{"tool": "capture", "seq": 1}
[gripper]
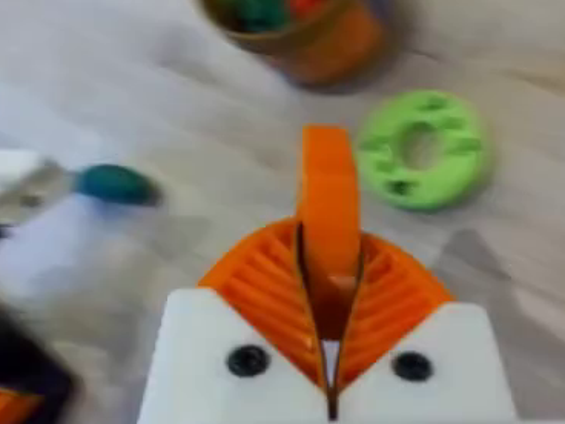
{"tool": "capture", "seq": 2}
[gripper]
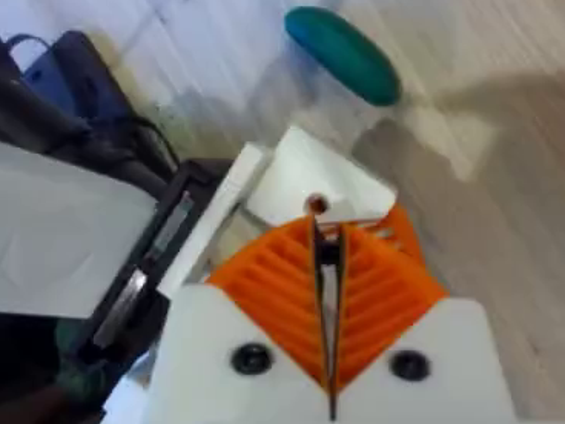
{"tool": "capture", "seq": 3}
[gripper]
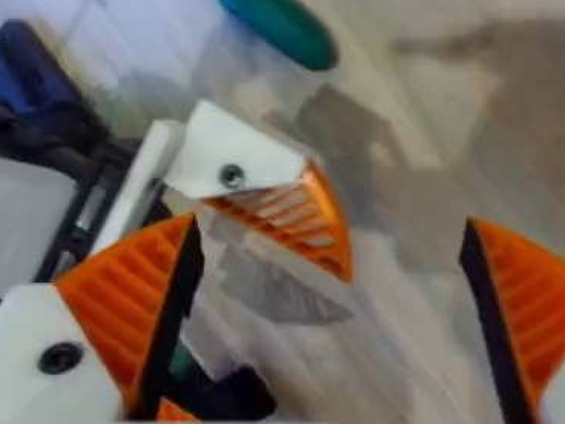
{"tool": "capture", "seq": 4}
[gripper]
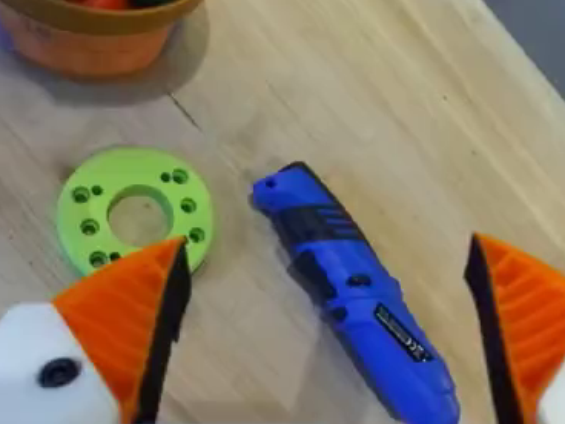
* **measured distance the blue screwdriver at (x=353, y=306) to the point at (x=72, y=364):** 24.8 centimeters
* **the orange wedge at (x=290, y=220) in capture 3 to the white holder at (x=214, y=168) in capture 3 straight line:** 4.2 centimeters
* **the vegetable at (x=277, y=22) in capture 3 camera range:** 35.8 centimeters
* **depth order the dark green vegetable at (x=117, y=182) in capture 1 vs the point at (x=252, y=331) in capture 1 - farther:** The dark green vegetable at (x=117, y=182) in capture 1
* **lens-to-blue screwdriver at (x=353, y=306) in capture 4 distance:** 35.1 centimeters
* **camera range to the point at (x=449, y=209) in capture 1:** 40.0 centimeters
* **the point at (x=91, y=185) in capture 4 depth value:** 32.9 centimeters
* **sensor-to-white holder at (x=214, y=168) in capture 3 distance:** 24.0 centimeters
